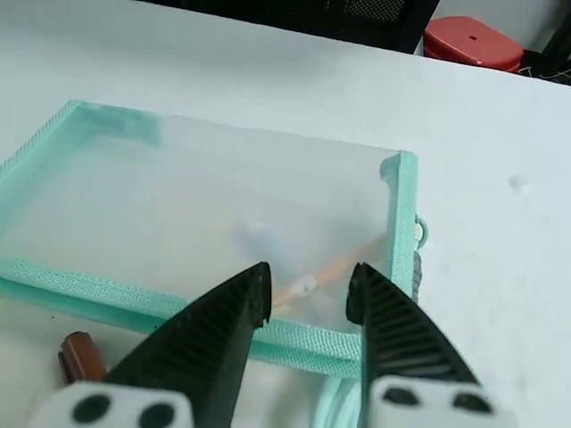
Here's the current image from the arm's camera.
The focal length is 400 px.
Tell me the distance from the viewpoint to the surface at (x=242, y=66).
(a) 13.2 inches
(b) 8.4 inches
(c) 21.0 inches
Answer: a
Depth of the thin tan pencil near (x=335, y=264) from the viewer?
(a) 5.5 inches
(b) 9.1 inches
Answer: b
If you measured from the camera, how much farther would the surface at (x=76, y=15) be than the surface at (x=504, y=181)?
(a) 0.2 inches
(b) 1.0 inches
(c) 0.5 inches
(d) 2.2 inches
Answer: d
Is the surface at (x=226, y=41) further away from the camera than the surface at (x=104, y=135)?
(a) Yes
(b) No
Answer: a
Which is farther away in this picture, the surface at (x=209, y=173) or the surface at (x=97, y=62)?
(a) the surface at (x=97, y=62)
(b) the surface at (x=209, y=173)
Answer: a
